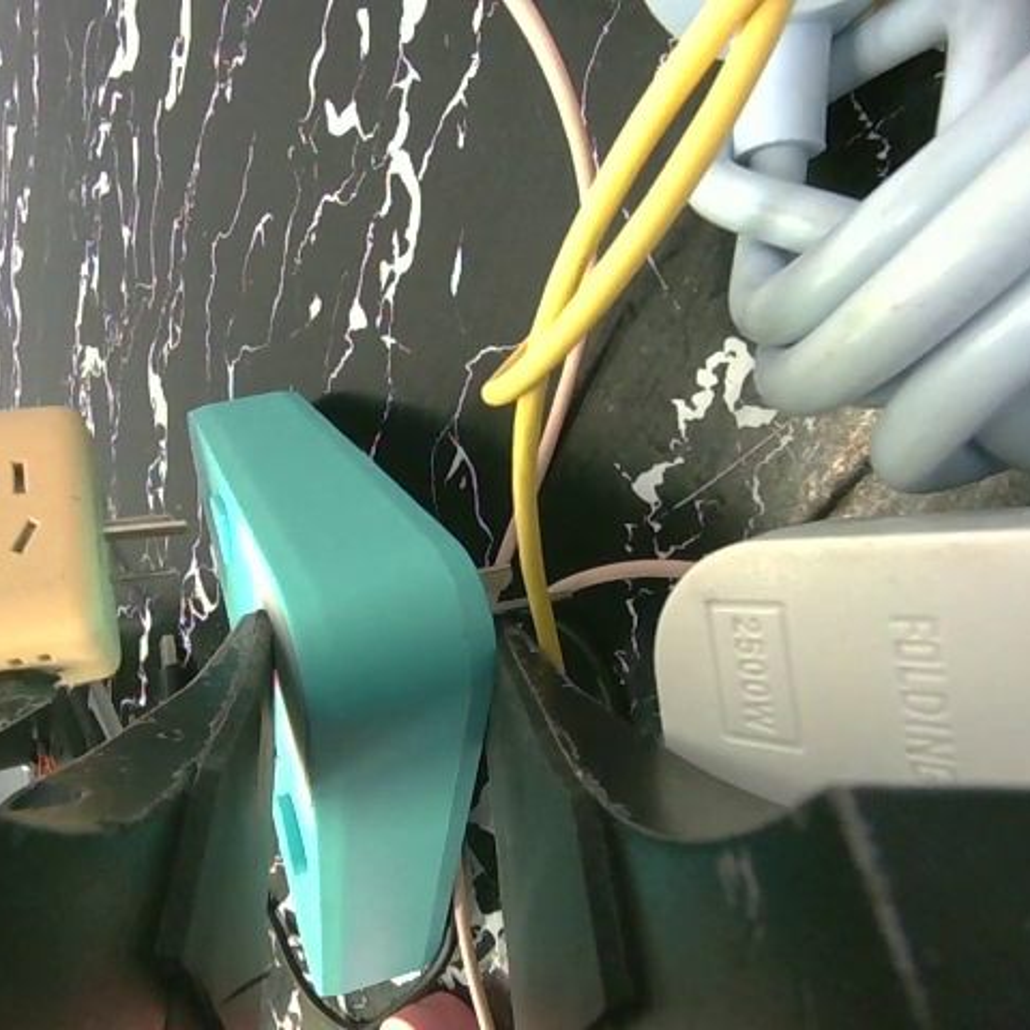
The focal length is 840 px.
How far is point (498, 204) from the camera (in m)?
0.172
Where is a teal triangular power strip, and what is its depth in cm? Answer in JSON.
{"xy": [350, 646], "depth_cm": 12.0}
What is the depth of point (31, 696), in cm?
19.4
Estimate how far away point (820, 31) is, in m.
0.102
